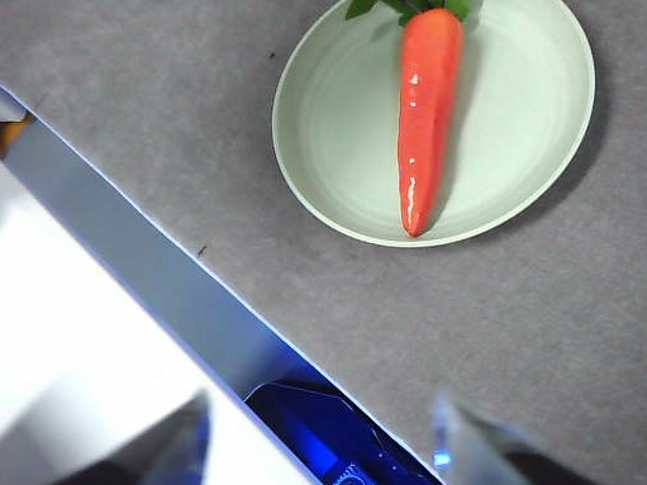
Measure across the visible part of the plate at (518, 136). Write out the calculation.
Physical size ≈ 19.4 cm
Opposite edges: (271, 126), (588, 117)
Size in pixels = √((588 - 271)² + (126 - 117)²) = 317 px
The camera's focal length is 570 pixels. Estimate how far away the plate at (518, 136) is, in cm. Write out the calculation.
Depth = focal length × physical size / size in pixels = 570 × 19.4 / 317 = 34.9 cm
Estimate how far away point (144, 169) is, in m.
0.433
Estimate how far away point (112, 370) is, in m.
0.392
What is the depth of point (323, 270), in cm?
37.1
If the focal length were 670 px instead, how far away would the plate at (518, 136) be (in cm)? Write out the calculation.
Depth = focal length × physical size / size in pixels = 670 × 19.4 / 317 = 41.0 cm
